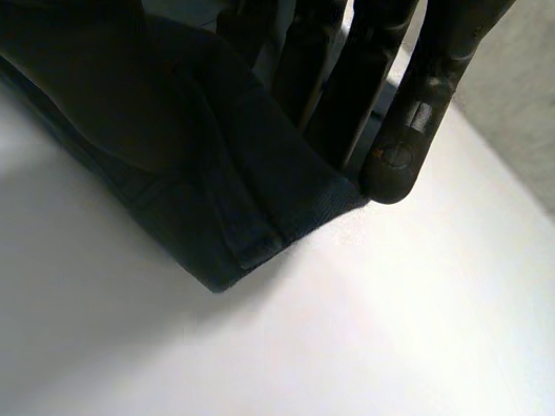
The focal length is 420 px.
- Can you tell me which is farther away, point (481, 162) or point (497, 130)?
A) point (497, 130) B) point (481, 162)
- A) point (497, 130)
- From the camera, how far is point (546, 274)?
A) 11.0 cm B) 44.6 cm C) 90.1 cm D) 22.1 cm
- B) 44.6 cm
- Given point (528, 395) and point (232, 333), return the one farther from the camera.
A) point (232, 333) B) point (528, 395)
- B) point (528, 395)
- In this picture, how far from the camera is point (100, 186)?
A) 4.5 cm B) 15.1 cm C) 8.2 cm
- B) 15.1 cm
- How far is point (24, 230) from me, looking through this camera?
A) 12.9 cm B) 6.7 cm C) 1.8 cm D) 3.5 cm
- A) 12.9 cm
